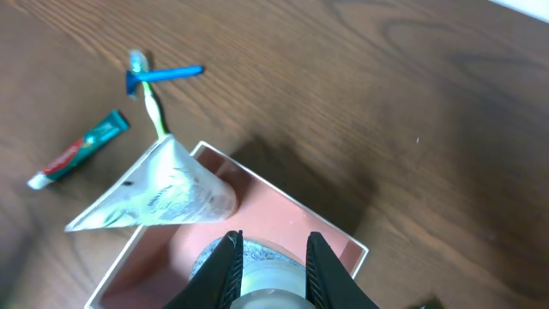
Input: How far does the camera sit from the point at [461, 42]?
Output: 377mm
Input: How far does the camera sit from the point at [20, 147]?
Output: 405mm
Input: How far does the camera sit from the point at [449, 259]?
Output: 320mm
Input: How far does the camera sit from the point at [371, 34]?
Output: 392mm
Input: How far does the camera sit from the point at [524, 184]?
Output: 330mm
